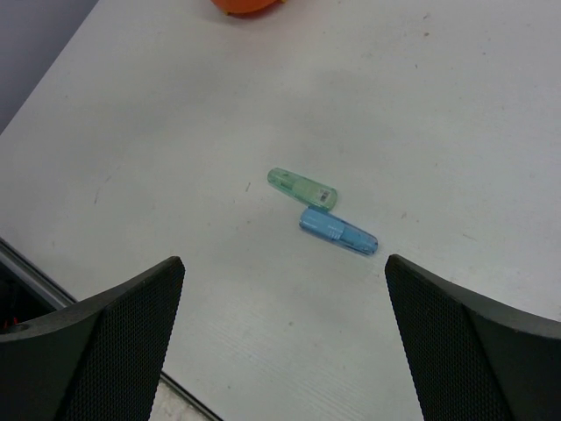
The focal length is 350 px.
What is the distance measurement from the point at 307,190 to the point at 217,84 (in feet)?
0.714

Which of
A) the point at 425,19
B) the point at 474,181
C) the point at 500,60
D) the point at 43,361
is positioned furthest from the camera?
the point at 425,19

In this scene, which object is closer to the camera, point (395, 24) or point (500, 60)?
point (500, 60)

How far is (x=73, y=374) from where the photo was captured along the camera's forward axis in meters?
0.074

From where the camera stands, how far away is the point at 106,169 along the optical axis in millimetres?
481

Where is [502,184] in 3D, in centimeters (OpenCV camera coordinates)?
(21.3, -3.1, 33.7)

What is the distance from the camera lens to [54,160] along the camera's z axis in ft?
1.691

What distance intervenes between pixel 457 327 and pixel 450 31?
1.412 feet

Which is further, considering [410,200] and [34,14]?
[34,14]

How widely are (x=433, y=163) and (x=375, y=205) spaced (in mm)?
75

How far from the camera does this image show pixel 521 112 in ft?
1.163

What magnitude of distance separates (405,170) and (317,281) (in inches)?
5.90

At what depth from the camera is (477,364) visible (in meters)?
0.079

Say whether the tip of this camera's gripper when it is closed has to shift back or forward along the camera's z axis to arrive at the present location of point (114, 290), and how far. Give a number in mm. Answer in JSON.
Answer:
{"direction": "back", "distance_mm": 44}

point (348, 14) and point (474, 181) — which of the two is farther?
point (348, 14)

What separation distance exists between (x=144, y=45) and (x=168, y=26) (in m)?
0.049

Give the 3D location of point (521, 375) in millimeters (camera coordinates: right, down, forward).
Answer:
(44, 30, 64)

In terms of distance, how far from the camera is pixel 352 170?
384mm

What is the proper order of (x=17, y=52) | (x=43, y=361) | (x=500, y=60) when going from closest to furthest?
1. (x=43, y=361)
2. (x=500, y=60)
3. (x=17, y=52)

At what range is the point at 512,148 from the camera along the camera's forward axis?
0.346m

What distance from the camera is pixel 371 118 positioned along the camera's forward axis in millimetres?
397

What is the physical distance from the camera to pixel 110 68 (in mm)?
546

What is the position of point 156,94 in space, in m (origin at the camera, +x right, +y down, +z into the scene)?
(-0.191, -0.178, 0.500)

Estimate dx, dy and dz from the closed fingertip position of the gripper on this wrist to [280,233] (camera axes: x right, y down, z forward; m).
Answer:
(-0.007, 0.002, 0.233)

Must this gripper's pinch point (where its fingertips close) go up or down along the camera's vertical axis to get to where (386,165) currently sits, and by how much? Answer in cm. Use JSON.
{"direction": "up", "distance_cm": 7.3}

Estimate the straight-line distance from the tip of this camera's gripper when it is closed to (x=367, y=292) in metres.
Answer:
0.214

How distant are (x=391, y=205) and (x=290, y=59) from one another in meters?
0.243
